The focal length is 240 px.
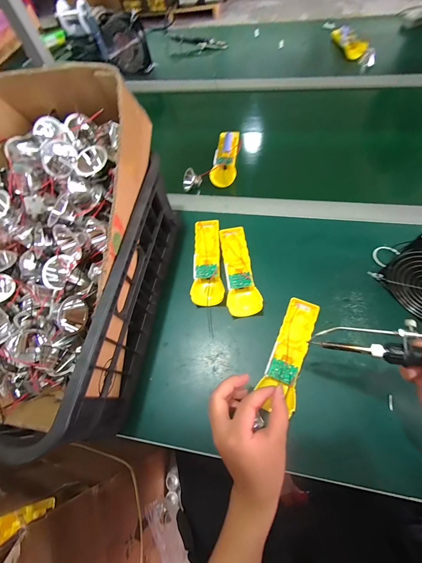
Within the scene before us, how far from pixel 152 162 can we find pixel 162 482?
0.905m

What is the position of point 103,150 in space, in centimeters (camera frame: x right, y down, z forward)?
(-13.6, -16.4, 31.5)

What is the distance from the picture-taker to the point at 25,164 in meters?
0.311

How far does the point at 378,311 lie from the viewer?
357mm

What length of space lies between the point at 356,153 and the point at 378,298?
1.017 metres

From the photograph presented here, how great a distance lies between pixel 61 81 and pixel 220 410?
0.441 m

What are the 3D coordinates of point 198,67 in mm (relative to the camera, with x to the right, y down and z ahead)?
(-43, -727, 853)

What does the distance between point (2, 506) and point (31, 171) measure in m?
0.441

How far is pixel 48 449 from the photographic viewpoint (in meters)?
0.206

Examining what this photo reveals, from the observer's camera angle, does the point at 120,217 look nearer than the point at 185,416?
Yes

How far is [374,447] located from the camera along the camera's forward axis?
11.25 inches

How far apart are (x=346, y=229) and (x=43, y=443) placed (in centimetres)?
49.6

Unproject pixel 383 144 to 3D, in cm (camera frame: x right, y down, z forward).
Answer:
(68.5, -54.4, 96.2)

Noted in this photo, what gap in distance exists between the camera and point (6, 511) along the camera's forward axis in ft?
1.031

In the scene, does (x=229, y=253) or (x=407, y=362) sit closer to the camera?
(x=407, y=362)

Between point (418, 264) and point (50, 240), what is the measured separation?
18.35 inches

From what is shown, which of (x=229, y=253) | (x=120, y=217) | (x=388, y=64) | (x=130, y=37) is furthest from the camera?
(x=388, y=64)

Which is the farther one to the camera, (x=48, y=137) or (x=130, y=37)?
(x=130, y=37)

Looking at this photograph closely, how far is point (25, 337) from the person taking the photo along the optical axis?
11.38 inches

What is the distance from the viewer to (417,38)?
743mm

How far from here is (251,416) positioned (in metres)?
0.246

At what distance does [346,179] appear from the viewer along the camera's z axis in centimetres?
120.9

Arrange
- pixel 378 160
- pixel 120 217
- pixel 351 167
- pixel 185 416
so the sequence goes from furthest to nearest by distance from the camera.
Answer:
pixel 351 167
pixel 378 160
pixel 185 416
pixel 120 217
